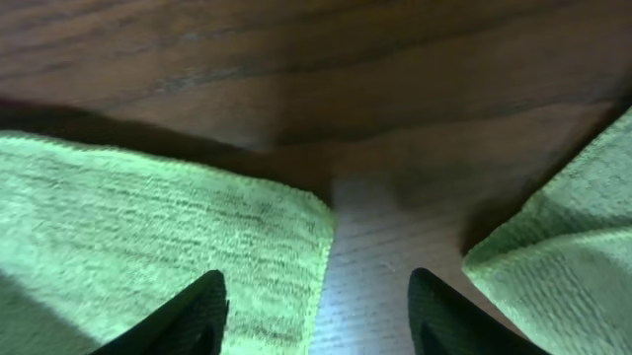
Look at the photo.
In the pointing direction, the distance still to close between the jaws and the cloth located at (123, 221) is 32 mm.
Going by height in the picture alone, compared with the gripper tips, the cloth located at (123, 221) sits higher.
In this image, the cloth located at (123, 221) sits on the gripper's left.
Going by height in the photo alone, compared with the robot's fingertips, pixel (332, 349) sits lower.
